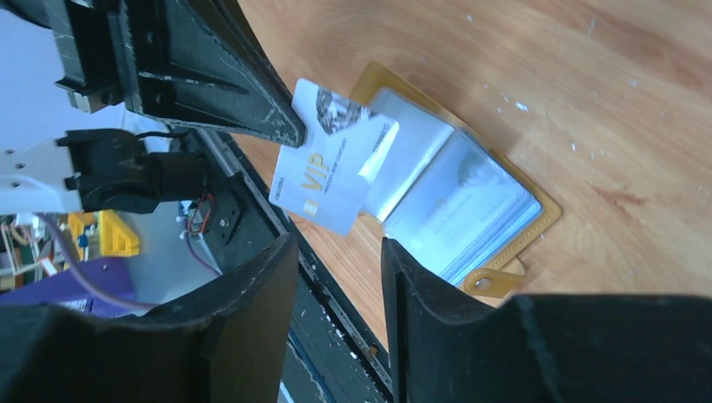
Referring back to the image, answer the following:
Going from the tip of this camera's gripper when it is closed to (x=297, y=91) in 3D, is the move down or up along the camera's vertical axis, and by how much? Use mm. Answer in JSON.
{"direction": "up", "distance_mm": 69}

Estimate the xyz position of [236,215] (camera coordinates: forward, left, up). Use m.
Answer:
(0.427, 0.137, -0.019)

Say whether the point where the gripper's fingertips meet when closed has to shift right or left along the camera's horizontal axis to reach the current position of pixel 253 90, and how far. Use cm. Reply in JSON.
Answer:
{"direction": "left", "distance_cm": 4.1}

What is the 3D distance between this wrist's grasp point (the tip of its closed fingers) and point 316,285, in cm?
22.8

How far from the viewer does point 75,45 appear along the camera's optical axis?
0.144 meters

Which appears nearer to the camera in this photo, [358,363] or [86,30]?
[86,30]

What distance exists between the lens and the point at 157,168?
418mm

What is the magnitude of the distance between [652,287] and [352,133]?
0.173 metres

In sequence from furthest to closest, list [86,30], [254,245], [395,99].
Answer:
[254,245]
[395,99]
[86,30]

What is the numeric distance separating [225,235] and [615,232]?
396 mm

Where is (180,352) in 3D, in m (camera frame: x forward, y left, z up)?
(0.052, 0.025, -0.022)

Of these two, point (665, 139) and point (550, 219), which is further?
point (550, 219)

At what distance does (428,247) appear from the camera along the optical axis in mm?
253

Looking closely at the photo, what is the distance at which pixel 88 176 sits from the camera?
13.95 inches

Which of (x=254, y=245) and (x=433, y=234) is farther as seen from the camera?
(x=254, y=245)

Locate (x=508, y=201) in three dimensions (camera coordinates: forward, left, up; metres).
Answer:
(0.217, -0.094, -0.002)

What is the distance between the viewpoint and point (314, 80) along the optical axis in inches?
13.26

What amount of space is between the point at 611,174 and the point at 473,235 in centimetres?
8.2

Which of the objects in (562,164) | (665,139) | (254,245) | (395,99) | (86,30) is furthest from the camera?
(254,245)

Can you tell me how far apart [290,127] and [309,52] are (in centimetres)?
19.2

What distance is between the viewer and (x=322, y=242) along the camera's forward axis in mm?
344

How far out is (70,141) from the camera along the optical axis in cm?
35.9

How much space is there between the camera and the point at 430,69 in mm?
257

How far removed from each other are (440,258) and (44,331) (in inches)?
9.21

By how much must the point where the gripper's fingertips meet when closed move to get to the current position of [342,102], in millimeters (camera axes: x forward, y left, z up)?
(20, -2, 64)

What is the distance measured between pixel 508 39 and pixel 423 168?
0.314ft

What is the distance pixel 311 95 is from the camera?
171 millimetres
